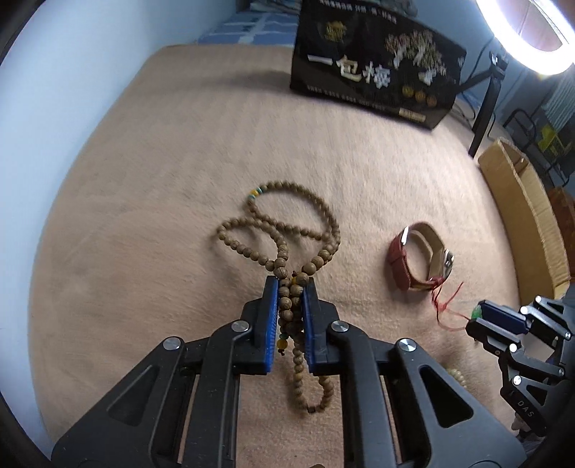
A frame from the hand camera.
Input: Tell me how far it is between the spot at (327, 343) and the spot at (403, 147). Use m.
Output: Just about 0.251 m.
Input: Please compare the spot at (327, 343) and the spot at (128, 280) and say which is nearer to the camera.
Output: The spot at (327, 343) is nearer.
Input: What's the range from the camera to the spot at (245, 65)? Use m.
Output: Maybe 0.282 m.
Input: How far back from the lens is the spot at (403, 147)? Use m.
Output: Approximately 0.236 m.
